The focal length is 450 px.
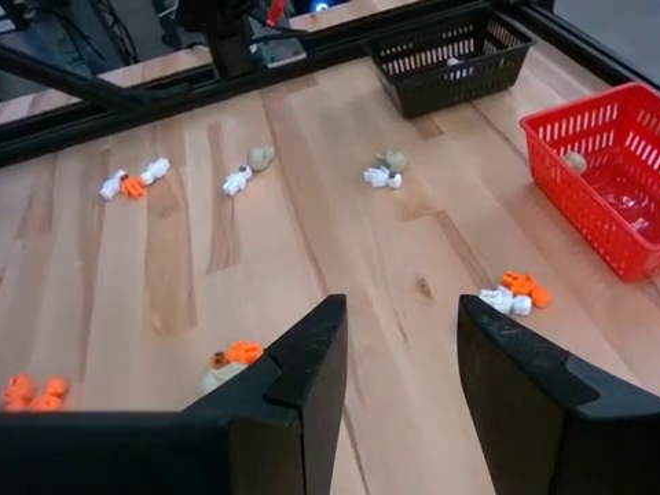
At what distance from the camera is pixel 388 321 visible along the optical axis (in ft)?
1.047

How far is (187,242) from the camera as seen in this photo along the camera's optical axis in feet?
1.372

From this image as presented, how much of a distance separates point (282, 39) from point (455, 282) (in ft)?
1.405

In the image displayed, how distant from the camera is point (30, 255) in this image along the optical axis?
17.89 inches

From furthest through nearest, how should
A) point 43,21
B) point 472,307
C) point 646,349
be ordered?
point 43,21, point 646,349, point 472,307

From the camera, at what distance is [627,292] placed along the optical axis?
29.1cm

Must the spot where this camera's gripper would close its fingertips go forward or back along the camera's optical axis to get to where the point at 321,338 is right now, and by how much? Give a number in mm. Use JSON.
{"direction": "back", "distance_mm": 27}

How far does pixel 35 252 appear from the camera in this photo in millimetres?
455

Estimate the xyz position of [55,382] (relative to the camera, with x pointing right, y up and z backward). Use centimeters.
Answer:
(-19.6, -9.7, -33.7)

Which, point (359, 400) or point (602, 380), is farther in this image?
point (359, 400)

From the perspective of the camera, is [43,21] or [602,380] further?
[43,21]

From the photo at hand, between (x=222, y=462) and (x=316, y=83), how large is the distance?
1.889 ft

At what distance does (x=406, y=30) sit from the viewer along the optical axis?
50.4cm

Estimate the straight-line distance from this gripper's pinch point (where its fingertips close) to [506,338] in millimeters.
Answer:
31

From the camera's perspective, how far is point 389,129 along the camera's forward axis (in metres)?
0.468

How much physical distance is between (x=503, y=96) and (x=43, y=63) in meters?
0.501

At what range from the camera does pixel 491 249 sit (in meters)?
0.340

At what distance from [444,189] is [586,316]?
6.36 inches

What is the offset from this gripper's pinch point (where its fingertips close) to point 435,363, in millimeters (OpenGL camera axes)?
(50, -58, -182)

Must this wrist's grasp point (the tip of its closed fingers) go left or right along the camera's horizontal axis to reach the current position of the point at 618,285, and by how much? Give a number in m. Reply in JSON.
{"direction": "right", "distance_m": 0.182}

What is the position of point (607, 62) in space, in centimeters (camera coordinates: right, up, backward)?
(29.0, 19.4, -44.0)

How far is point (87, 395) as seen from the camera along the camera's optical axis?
1.097 ft

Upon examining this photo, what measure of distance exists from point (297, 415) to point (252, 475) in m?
0.018

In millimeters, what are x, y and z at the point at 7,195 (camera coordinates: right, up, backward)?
(-362, 58, -534)

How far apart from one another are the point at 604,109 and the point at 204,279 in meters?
0.363

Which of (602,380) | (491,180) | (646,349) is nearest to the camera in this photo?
(602,380)

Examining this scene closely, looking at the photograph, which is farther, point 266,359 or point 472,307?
point 472,307
